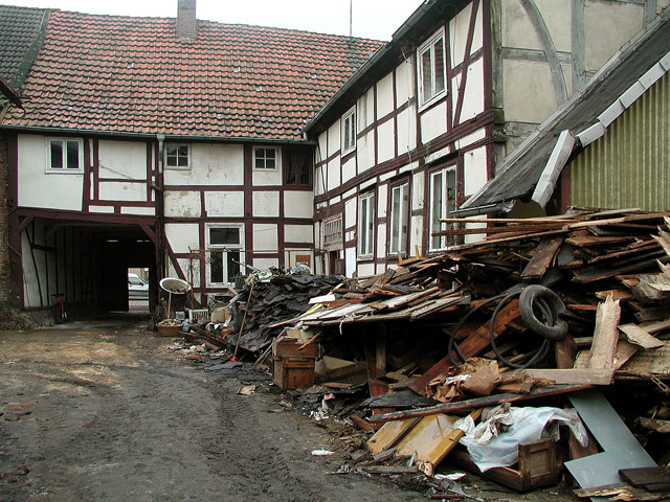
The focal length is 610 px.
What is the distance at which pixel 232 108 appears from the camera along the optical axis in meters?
20.3

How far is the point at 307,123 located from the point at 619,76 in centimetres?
1092

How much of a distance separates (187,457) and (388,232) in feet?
27.0

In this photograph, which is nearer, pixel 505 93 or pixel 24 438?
pixel 24 438

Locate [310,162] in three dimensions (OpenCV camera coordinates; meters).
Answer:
(-0.83, -2.99, 20.55)

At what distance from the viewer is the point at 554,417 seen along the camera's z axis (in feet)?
16.5

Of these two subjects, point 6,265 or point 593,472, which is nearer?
point 593,472

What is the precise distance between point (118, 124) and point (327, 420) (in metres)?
14.5

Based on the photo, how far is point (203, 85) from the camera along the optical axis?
68.6 feet

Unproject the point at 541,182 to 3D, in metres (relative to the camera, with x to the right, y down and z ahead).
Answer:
(2.59, -0.86, 7.62)

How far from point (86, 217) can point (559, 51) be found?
48.9 ft

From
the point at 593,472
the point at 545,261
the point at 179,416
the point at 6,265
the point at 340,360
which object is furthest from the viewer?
the point at 6,265

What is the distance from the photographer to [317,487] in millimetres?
5199

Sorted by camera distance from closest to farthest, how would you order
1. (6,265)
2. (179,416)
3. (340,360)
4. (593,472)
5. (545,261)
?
(593,472) → (545,261) → (179,416) → (340,360) → (6,265)

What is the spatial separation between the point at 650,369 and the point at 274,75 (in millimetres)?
18829

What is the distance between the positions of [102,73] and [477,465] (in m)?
19.5

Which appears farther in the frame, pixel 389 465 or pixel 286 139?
pixel 286 139

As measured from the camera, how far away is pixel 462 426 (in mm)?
5496

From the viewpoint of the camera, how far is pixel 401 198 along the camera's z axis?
13086mm

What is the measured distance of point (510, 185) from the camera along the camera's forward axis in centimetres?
828

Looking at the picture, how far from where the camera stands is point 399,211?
13.2m

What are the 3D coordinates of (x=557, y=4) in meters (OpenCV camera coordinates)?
(3.55, -3.93, 9.70)

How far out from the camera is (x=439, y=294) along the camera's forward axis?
24.4 ft
